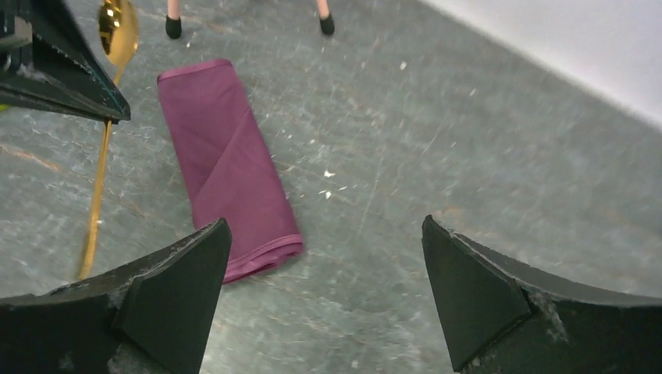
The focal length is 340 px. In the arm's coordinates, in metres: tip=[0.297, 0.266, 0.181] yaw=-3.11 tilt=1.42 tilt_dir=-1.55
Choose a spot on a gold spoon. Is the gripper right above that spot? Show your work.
Gold spoon: at (118, 19)
Spot straight below the gripper: (311, 306)
Gap right in the picture ≈ -0.149 m
Gap up in the picture ≈ 0.165 m
Picture right, in the arm's axes = (cos(yaw), sin(yaw)) = (cos(-3.11), sin(-3.11)) = (-1.000, -0.032)
Picture up, in the arm's axes = (-sin(yaw), cos(yaw)) = (0.032, -1.000)
Move = gap right × picture right + gap up × picture up = -0.149 × (-1.000, -0.032) + 0.165 × (0.032, -1.000) = (0.154, -0.160) m
Target = tip + move = (0.297, 0.266) + (0.154, -0.160) = (0.451, 0.106) m
Distance to move = √(0.154² + (-0.160)²) = 0.222 m
Lined up (within 0.02 m)? 0.222 ≥ 0.02, so no
